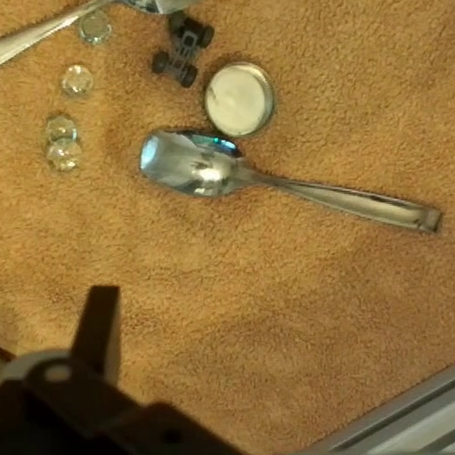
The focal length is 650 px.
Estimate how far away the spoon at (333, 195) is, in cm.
42.0
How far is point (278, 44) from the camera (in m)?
0.393
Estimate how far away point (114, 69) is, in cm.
37.1
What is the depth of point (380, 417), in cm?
43.0
